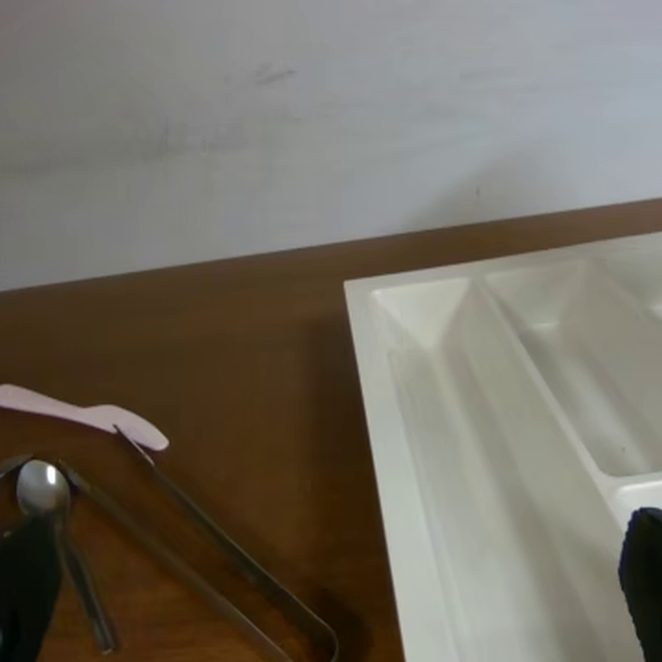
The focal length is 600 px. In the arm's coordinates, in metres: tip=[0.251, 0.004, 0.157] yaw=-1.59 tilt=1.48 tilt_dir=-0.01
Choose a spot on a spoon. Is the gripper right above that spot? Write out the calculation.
Spoon: pixel (41, 486)
Spot straight below the gripper: below the picture
Gap right in the picture ≈ -0.196 m
Gap up in the picture ≈ 0.183 m
Picture right, in the arm's axes = (cos(yaw), sin(yaw)) = (cos(-1.59), sin(-1.59)) = (-0.019, -1.000)
Picture up, in the arm's axes = (-sin(yaw), cos(yaw)) = (1.000, -0.019)
Move = gap right × picture right + gap up × picture up = -0.196 × (-0.019, -1.000) + 0.183 × (1.000, -0.019) = (0.187, 0.193) m
New position = tip + move = (0.251, 0.004) + (0.187, 0.193) = (0.438, 0.197) m
Length of the move = √(0.187² + 0.193²) = 0.269 m
Lined up (within 0.02 m)? 0.269 ≥ 0.02, so no
